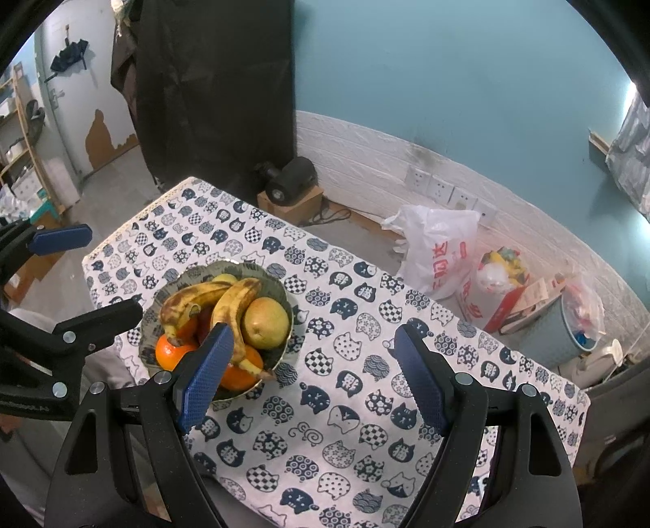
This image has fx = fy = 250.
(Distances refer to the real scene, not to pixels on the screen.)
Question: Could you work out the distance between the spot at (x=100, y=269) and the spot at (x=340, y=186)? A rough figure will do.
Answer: around 91 cm

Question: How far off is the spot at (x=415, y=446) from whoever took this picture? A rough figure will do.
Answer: around 26 cm

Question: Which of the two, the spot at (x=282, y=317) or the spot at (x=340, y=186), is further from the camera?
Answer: the spot at (x=340, y=186)

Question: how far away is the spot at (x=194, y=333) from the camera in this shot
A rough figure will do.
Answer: around 31 cm

